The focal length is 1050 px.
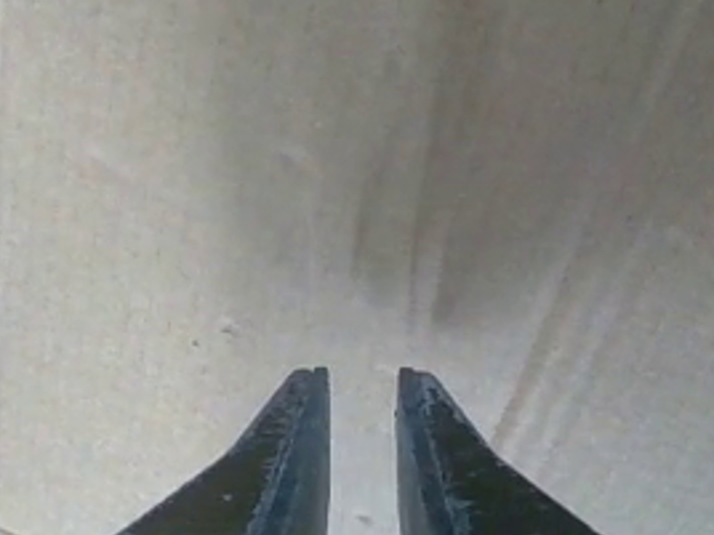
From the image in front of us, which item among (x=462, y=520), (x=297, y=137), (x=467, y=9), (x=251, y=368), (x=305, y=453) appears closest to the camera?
(x=462, y=520)

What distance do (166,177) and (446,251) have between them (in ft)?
0.162

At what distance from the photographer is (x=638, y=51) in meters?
0.135

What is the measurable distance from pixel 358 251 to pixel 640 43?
0.183ft

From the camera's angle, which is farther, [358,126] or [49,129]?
[49,129]

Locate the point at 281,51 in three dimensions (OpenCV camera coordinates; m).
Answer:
(-0.011, -0.032, 0.155)

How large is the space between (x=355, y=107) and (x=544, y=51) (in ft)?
0.098

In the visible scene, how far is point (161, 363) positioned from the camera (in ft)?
0.638

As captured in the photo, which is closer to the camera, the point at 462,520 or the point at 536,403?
the point at 462,520

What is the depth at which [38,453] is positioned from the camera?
8.77 inches

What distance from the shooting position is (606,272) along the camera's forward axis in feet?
0.499

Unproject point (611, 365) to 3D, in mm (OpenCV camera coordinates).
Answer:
(39, 15, 159)

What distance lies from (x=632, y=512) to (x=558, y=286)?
0.042m

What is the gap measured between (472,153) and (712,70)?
0.117 feet

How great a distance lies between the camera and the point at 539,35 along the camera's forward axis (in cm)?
13.9

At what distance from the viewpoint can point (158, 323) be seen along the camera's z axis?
19.1 centimetres

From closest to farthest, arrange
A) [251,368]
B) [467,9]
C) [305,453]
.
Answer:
[305,453]
[467,9]
[251,368]

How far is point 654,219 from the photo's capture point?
14.5 centimetres

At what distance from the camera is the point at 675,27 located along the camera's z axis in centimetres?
13.1

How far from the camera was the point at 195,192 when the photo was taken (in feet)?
0.571

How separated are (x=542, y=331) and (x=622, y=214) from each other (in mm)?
24

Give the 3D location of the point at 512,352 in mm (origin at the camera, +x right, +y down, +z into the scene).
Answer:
(25, 13, 165)

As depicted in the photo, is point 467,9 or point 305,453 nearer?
point 305,453
